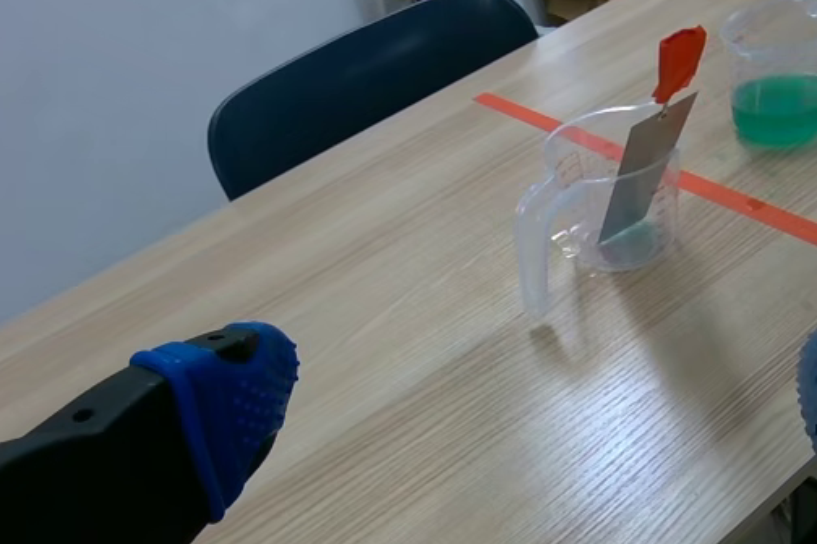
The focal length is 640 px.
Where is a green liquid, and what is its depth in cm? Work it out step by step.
Location: (782, 110)
Endpoints: (783, 75), (783, 146)
Span in pixels = 146 - 75 = 71 px
True span ≈ 5.5 cm
Distance from the camera = focal length · true span / span in pixels = 640 · 5.5 / 71 = 49.6 cm
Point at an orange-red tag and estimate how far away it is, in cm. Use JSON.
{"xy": [681, 49], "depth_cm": 30.1}
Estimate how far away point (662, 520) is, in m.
0.311
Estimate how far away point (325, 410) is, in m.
0.423
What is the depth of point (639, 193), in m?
0.393
